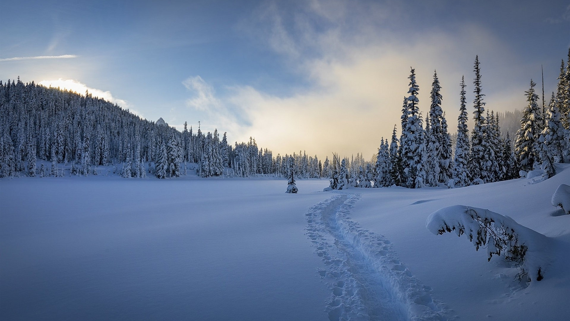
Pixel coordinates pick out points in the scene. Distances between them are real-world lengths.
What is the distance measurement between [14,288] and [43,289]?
0.77 m

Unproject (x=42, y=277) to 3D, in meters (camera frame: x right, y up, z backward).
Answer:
(-6.05, -2.92, -5.71)

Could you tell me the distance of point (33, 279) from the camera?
565 centimetres

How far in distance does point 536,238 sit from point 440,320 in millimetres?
2190

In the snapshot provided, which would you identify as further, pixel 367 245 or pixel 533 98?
pixel 533 98

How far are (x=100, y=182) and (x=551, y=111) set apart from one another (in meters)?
73.4

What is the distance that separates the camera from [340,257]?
678 centimetres

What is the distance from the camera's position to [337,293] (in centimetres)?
482

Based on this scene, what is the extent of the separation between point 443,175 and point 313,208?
27816mm

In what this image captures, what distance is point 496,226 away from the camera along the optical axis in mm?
3971

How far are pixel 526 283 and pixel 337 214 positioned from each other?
9.46 meters

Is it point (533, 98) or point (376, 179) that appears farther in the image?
point (376, 179)

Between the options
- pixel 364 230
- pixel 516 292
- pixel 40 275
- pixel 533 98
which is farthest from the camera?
pixel 533 98

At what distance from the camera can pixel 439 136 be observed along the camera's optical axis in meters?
31.9

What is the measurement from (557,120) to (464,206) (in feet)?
96.5

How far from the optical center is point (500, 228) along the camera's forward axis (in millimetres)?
4059

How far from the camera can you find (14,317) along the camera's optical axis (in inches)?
160

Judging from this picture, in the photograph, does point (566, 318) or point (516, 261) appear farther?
point (516, 261)

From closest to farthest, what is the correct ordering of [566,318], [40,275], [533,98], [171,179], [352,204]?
[566,318] → [40,275] → [352,204] → [533,98] → [171,179]

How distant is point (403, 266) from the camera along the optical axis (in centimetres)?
566

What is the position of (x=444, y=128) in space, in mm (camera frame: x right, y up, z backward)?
(22611, 4531, -32500)

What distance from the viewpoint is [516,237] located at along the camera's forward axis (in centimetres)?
392

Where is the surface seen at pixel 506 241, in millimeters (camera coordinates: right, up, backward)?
(4092, -1492, -4238)
